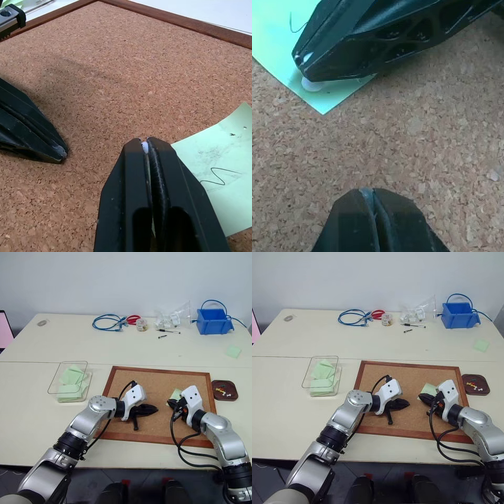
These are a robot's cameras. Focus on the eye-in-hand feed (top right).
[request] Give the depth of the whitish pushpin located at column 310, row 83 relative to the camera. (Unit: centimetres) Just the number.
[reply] 12.9
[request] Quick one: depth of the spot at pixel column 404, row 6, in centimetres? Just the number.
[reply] 11.3
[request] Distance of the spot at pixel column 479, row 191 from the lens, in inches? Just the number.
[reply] 4.4
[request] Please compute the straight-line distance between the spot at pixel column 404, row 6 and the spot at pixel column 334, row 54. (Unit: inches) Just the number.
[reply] 1.0
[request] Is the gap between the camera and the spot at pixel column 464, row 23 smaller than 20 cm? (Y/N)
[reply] Y.
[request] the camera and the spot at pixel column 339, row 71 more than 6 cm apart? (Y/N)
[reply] Y.
